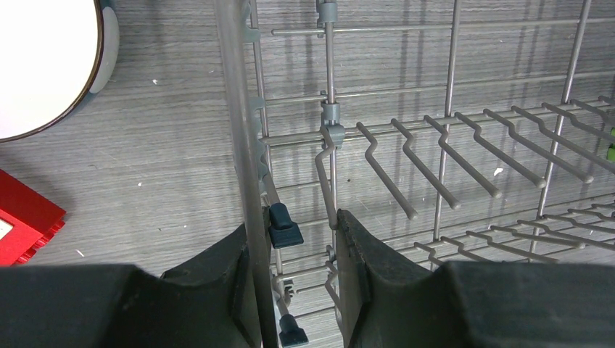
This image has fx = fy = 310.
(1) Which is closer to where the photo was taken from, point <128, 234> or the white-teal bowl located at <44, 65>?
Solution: The white-teal bowl located at <44, 65>.
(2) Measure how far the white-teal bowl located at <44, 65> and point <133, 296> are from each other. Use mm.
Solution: About 147 mm.
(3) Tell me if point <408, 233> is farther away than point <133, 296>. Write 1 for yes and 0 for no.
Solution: 1
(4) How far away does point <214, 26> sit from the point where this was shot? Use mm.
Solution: About 200 mm.
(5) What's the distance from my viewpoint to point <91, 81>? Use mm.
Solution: About 140 mm.
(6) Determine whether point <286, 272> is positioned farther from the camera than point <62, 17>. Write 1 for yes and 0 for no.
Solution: 1
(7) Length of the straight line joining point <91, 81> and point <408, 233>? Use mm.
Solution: About 271 mm.
